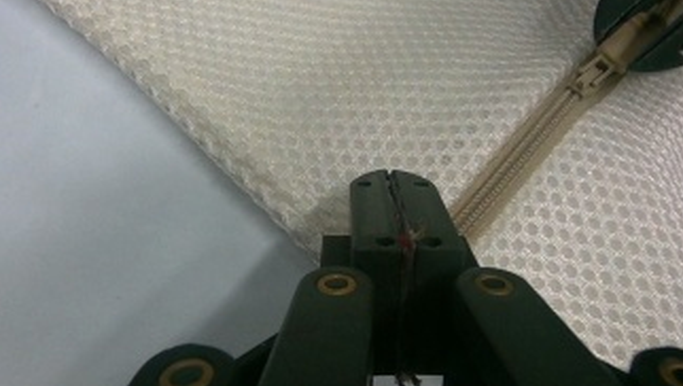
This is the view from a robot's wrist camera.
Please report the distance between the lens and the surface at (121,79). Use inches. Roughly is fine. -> 5 inches
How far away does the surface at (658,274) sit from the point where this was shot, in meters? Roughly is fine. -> 0.11 meters
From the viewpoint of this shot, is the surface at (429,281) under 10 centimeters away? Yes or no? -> Yes
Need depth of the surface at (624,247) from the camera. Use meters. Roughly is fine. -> 0.11 meters
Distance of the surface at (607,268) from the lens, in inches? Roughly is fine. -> 4 inches
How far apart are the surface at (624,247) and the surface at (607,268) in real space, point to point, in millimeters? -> 8 millimeters
